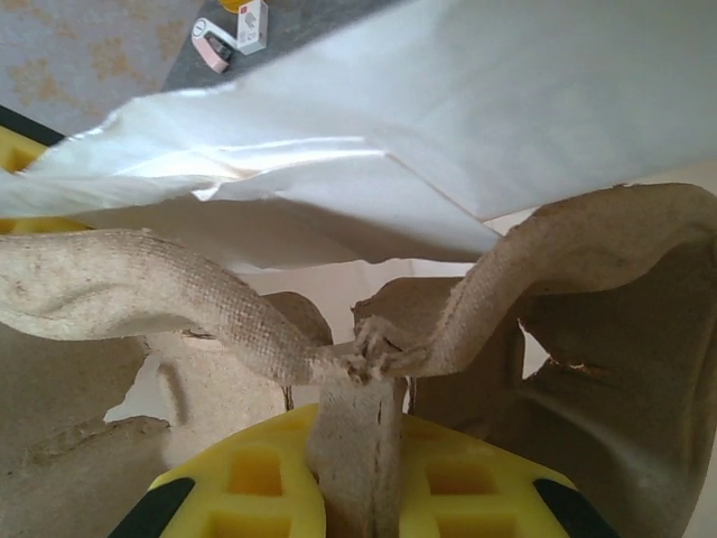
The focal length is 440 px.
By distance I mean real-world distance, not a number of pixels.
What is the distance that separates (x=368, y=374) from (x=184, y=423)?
9.0 centimetres

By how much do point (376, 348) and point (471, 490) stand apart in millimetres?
26

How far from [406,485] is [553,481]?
2.1 centimetres

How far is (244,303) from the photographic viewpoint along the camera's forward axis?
6.2cm

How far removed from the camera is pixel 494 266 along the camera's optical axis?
62 millimetres

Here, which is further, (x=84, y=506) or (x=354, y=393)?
(x=84, y=506)

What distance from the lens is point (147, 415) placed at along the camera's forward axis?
0.128 meters

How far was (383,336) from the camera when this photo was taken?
0.061m

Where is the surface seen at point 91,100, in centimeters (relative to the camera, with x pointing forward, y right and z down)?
(57.6, -36.1, -21.9)

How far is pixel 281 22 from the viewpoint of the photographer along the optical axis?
0.485m

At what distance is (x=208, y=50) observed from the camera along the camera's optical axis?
495mm

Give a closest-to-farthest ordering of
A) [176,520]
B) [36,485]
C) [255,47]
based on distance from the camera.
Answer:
[176,520] < [36,485] < [255,47]

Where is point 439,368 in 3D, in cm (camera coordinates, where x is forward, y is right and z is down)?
(6.1, 1.1, 1.4)

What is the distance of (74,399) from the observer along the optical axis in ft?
0.382

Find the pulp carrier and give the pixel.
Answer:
(157,294)

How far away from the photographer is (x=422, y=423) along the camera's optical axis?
76mm

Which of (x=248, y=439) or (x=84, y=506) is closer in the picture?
(x=248, y=439)
